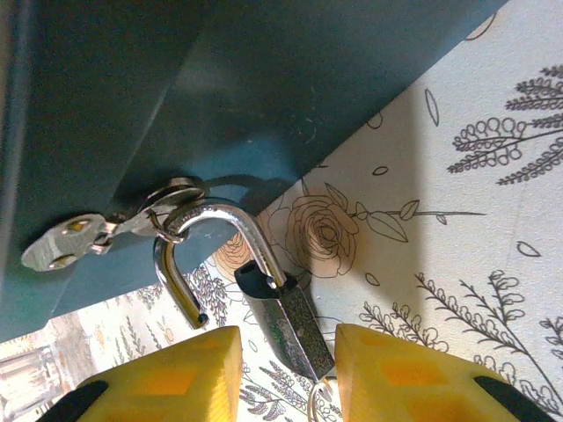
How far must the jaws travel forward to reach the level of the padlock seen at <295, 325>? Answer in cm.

~0.6 centimetres

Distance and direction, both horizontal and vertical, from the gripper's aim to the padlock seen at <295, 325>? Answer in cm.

right 0.2 centimetres, up 0.0 centimetres

